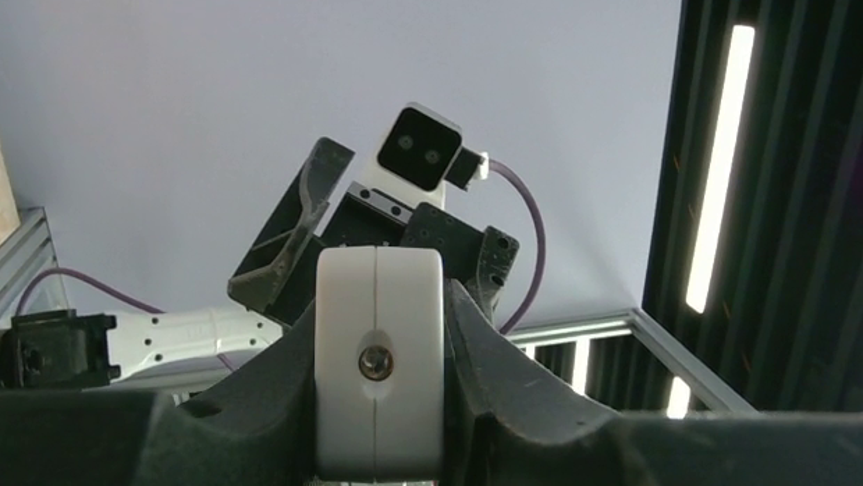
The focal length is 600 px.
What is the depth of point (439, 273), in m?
0.09
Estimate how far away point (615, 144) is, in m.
0.95
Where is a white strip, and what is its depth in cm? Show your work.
Pixel: (742, 32)
Edges: (694, 310), (744, 26)
Size in the image = √((744 - 694)² + (310 - 26)²) = 288 px
Real size ≈ 118.4 cm
Distance = focal length · real size / size in the image = 600 · 118.4 / 288 = 246.7 cm
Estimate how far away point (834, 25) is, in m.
1.86
